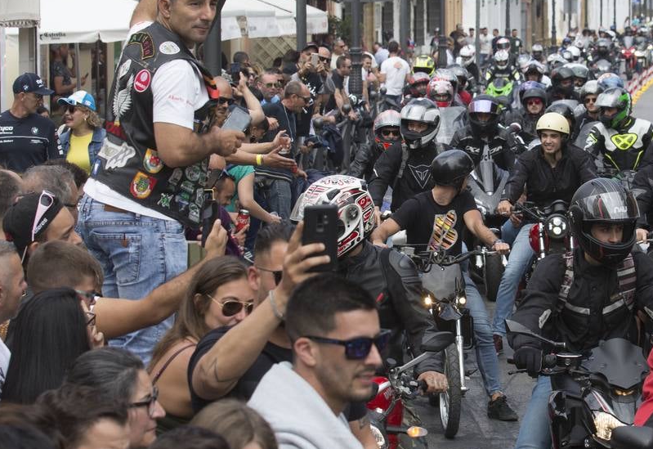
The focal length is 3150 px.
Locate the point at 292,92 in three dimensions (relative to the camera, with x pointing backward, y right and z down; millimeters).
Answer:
(-32281, -351, -1348)

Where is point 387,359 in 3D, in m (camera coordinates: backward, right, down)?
(-14.13, 0.28, 0.61)

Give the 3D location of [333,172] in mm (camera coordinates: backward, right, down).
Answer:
(-38078, 79, -622)

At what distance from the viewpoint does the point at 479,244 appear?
23.0 m

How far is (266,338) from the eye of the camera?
923cm

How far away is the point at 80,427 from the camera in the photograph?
833 centimetres

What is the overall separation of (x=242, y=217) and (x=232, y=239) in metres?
6.88

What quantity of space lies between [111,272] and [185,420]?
2979 millimetres

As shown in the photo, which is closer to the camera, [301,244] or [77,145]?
[301,244]

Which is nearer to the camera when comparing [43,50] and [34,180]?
[34,180]

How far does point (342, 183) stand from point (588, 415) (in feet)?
6.21

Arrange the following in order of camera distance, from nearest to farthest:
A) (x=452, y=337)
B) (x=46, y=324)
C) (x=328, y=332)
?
(x=328, y=332) < (x=46, y=324) < (x=452, y=337)

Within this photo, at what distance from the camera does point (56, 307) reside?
10.8 metres

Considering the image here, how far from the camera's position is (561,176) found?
24843mm

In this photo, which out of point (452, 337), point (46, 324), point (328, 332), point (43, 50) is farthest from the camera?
point (43, 50)

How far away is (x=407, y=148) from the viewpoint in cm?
2592

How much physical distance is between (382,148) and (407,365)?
1750 centimetres

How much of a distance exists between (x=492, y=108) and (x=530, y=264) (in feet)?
23.6

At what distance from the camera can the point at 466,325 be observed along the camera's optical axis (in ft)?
70.1

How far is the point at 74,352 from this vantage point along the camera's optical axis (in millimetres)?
10809

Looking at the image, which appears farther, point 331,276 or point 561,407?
point 561,407

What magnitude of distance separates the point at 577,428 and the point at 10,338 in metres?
3.44

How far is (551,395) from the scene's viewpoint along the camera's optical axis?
14.3 m
